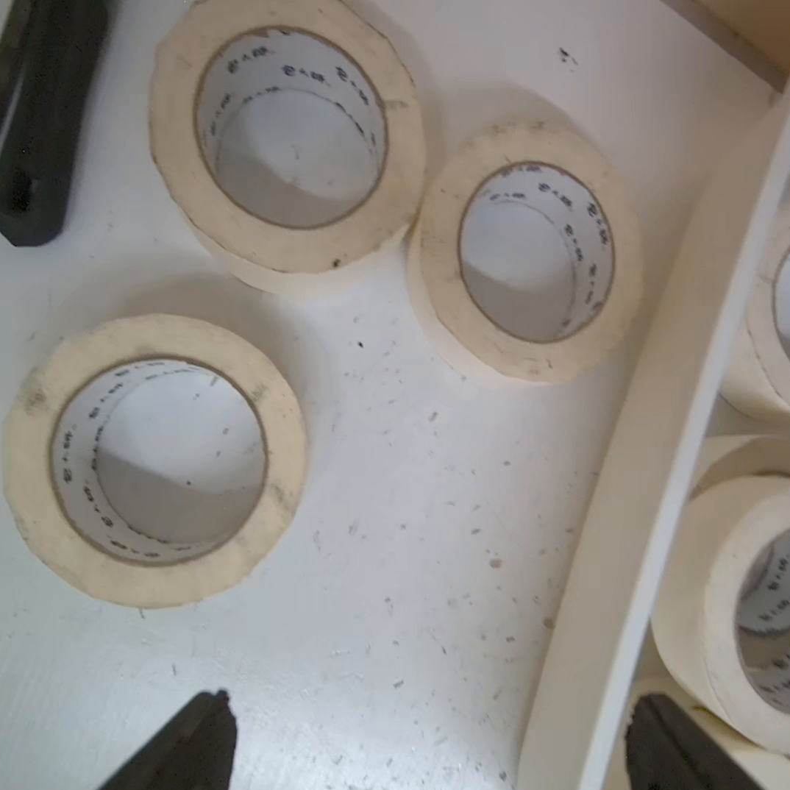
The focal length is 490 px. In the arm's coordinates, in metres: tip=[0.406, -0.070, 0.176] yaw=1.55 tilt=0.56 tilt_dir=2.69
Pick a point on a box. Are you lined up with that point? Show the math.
Box: pixel (678, 398)
Spot straight below the gripper: (352, 559)
Offset right in the image ≈ 0.123 m
Offset up in the image ≈ 0.070 m
Image right, in the arm's axes = (cos(yaw), sin(yaw)) = (cos(1.55), sin(1.55)) = (0.021, 1.000)
Image up, in the arm's axes = (-sin(yaw), cos(yaw)) = (-1.000, 0.021)
Move = offset right × image right + offset up × image up = 0.123 × (0.021, 1.000) + 0.070 × (-1.000, 0.021) = (-0.067, 0.124) m
Target = tip + move = (0.406, -0.070) + (-0.067, 0.124) = (0.339, 0.054) m
Length of the move = √((-0.067)² + 0.124²) = 0.141 m
Lined up (within 0.02 m)? 0.141 ≥ 0.02, so no
